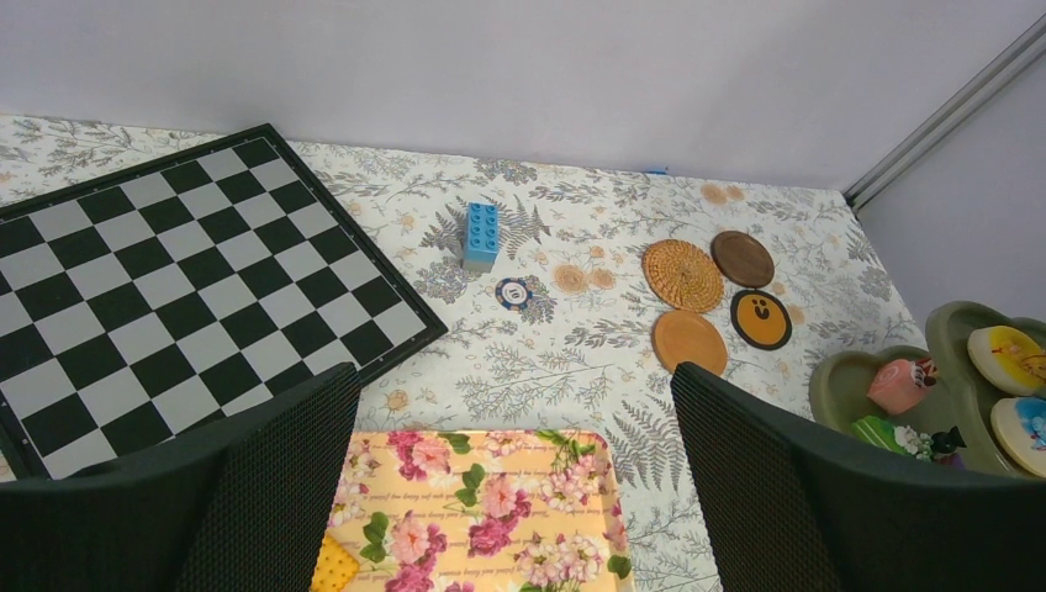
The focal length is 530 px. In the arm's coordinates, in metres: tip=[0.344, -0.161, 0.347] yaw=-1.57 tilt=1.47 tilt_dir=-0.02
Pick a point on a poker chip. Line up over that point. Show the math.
Poker chip: at (513, 295)
Where the gripper would land: (408, 550)
Gap right in the picture: about 0.079 m
Gap up in the picture: about 0.256 m
Picture right, in the arm's axes = (cos(yaw), sin(yaw)) = (cos(-1.57), sin(-1.57)) = (0.001, -1.000)
Picture up, in the arm's axes = (-sin(yaw), cos(yaw)) = (1.000, 0.001)
Move = gap right * picture right + gap up * picture up = 0.079 * (0.001, -1.000) + 0.256 * (1.000, 0.001) = (0.256, -0.079) m
New position = tip + move = (0.344, -0.161) + (0.256, -0.079) = (0.600, -0.240) m
Distance to move = sqrt(0.256^2 + (-0.079)^2) = 0.268 m
Lined up before the move (within 0.02 m)? 0.268 >= 0.02, so no
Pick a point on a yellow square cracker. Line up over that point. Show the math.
Yellow square cracker: at (336, 564)
Where the gripper would land: (408, 550)
Gap right in the picture: about -0.052 m
Gap up in the picture: about -0.013 m
Picture right, in the arm's axes = (cos(yaw), sin(yaw)) = (cos(-1.57), sin(-1.57)) = (0.001, -1.000)
Picture up, in the arm's axes = (-sin(yaw), cos(yaw)) = (1.000, 0.001)
Move = gap right * picture right + gap up * picture up = -0.052 * (0.001, -1.000) + (-0.013) * (1.000, 0.001) = (-0.013, 0.052) m
New position = tip + move = (0.344, -0.161) + (-0.013, 0.052) = (0.331, -0.109) m
Distance to move = sqrt((-0.013)^2 + 0.052^2) = 0.054 m
Lined up before the move (within 0.02 m)? 0.054 >= 0.02, so no
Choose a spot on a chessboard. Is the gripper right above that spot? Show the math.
Chessboard: at (201, 284)
Where the gripper would land: (408, 550)
Gap right in the picture: about -0.208 m
Gap up in the picture: about 0.202 m
Picture right, in the arm's axes = (cos(yaw), sin(yaw)) = (cos(-1.57), sin(-1.57)) = (0.001, -1.000)
Picture up, in the arm's axes = (-sin(yaw), cos(yaw)) = (1.000, 0.001)
Move = gap right * picture right + gap up * picture up = -0.208 * (0.001, -1.000) + 0.202 * (1.000, 0.001) = (0.202, 0.208) m
New position = tip + move = (0.344, -0.161) + (0.202, 0.208) = (0.546, 0.047) m
Distance to move = sqrt(0.202^2 + 0.208^2) = 0.290 m
Lined up (within 0.02 m)? 0.290 >= 0.02, so no
